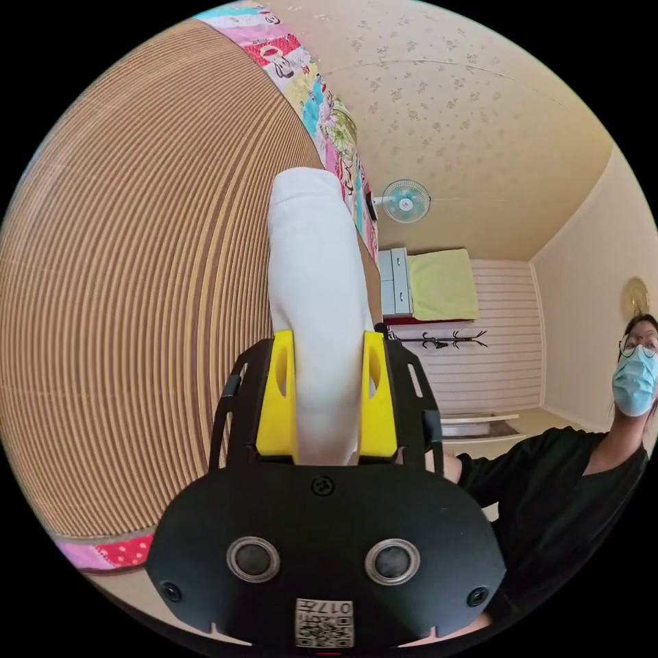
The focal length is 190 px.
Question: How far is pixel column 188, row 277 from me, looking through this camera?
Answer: It's about 0.154 meters away.

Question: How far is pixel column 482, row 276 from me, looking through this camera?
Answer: It's about 2.313 meters away.

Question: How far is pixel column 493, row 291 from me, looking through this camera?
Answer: It's about 2.257 meters away.

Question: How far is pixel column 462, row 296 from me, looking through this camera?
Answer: It's about 2.154 meters away.

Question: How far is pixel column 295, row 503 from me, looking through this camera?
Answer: It's about 0.041 meters away.

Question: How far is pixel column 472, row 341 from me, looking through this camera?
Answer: It's about 2.327 meters away.

